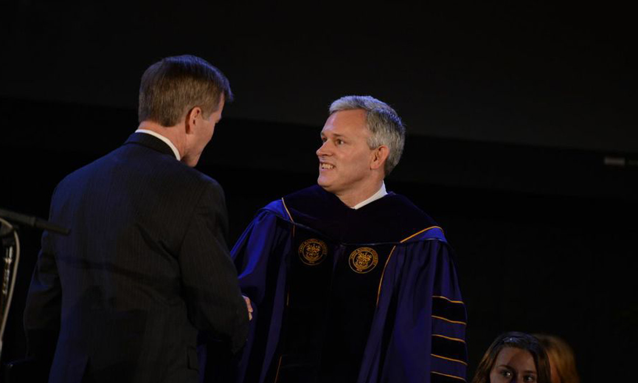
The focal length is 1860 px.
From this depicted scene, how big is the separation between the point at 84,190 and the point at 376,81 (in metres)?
6.46

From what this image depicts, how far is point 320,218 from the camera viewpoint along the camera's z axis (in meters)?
7.59

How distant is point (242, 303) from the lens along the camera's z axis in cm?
530

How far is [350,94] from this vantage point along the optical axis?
38.0ft

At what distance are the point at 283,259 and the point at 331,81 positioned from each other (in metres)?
4.09

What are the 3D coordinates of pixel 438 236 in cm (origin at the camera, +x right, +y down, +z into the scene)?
(47, 18, 738)

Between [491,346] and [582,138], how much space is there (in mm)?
2997

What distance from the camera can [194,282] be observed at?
510 cm

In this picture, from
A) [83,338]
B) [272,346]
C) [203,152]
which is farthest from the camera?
[203,152]

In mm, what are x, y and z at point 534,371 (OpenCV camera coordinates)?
(1020, 849, 8767)

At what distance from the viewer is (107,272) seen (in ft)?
16.6

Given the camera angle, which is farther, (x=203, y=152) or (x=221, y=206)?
(x=203, y=152)

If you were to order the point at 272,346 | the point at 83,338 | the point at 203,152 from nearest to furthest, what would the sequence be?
the point at 83,338
the point at 272,346
the point at 203,152

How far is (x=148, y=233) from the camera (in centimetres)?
507

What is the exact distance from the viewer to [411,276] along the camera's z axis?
7239 mm

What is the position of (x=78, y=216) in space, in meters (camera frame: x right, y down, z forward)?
(-0.67, 0.07, 5.19)

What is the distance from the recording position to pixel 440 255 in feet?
23.9

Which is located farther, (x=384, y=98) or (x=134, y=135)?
(x=384, y=98)

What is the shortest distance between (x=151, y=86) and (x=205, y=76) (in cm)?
17

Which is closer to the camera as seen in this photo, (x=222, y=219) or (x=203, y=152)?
(x=222, y=219)

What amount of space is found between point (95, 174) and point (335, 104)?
2594 millimetres

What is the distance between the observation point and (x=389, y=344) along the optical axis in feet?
23.4

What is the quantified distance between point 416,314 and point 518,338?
1.94 meters
